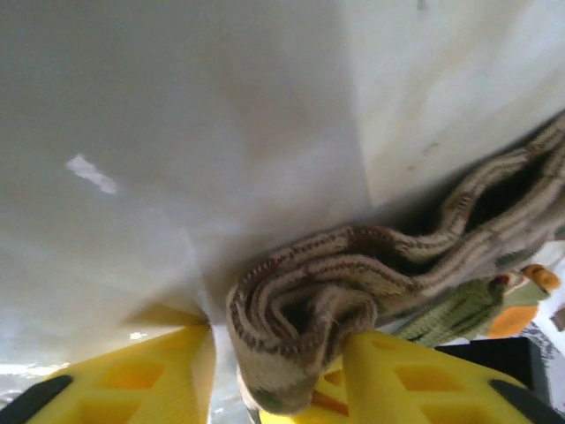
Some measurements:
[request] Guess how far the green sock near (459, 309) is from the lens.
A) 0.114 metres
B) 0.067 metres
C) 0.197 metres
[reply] C
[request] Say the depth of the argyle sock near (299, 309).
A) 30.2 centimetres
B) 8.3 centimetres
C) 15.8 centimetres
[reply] B
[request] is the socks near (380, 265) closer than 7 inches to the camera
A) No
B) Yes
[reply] B
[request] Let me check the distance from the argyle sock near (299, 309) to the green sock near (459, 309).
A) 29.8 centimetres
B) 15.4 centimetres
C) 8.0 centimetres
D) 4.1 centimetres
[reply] B
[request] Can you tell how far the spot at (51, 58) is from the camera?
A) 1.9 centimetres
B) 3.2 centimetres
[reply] B
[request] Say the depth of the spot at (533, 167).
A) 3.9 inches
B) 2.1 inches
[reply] A
